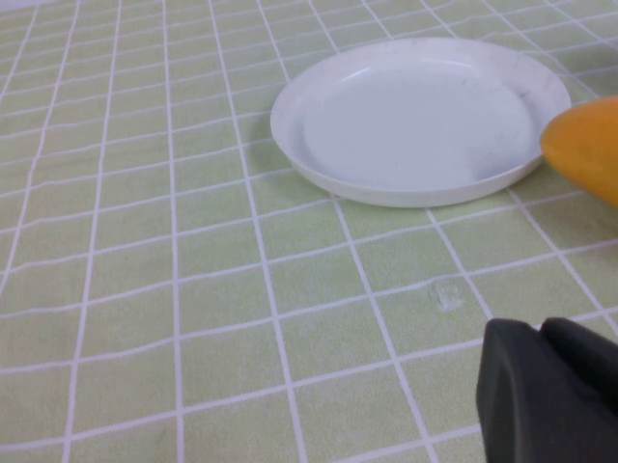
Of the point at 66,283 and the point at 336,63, the point at 336,63 is higher.
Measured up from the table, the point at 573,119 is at 2in.
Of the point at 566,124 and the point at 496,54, the point at 566,124 is higher.
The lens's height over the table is 9in.
